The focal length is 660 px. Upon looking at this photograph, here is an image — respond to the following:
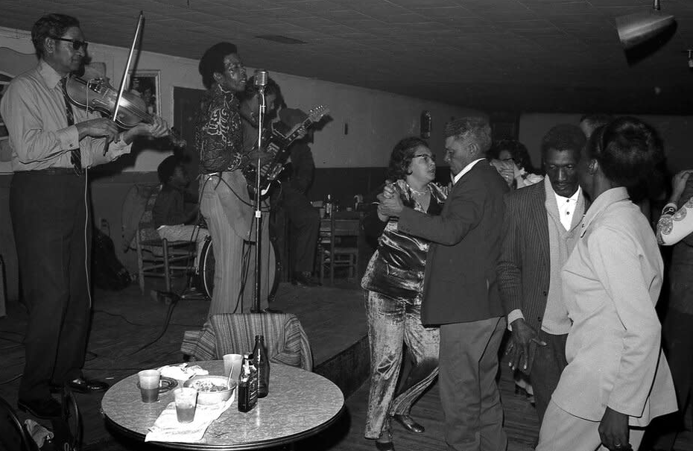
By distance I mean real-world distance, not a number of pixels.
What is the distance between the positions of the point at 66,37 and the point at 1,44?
3423 mm

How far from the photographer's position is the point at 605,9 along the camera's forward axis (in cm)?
529

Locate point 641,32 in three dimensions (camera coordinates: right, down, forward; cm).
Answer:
(237, -155, 525)

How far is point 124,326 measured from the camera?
573cm

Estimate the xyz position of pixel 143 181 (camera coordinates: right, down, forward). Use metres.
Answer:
(-2.52, -0.55, 8.19)

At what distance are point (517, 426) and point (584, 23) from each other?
11.8 ft

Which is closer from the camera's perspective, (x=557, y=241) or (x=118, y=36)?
(x=557, y=241)

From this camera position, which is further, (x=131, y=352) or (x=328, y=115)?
(x=328, y=115)

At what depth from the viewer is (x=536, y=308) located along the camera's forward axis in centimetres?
311

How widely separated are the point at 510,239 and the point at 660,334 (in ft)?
4.00

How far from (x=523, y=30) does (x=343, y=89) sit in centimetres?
620

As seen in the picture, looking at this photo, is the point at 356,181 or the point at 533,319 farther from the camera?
the point at 356,181

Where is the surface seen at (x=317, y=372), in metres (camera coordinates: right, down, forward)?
(-0.21, 1.06, 4.75)

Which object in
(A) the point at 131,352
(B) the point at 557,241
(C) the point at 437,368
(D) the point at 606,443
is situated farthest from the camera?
(A) the point at 131,352

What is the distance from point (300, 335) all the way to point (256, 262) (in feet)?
3.42

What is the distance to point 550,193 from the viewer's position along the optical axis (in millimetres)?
3154

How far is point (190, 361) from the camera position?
3.25m

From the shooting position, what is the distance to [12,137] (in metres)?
3.61

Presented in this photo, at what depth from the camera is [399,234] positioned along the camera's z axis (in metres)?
3.87

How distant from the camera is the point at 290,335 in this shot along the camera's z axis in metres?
3.39

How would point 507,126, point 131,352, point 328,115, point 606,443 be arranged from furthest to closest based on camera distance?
1. point 507,126
2. point 328,115
3. point 131,352
4. point 606,443

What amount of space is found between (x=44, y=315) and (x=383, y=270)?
1924 mm

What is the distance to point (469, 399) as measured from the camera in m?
3.43
